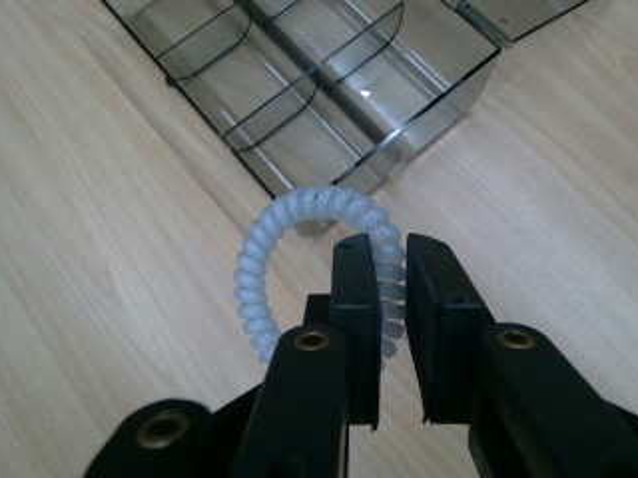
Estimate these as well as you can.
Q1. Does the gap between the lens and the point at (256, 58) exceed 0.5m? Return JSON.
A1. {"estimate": false}

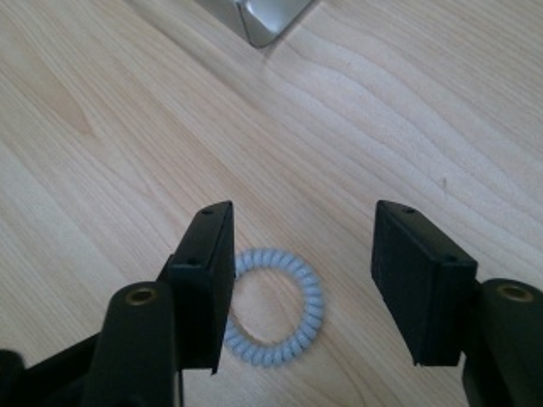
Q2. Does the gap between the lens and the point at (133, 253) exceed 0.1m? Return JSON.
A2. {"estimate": true}

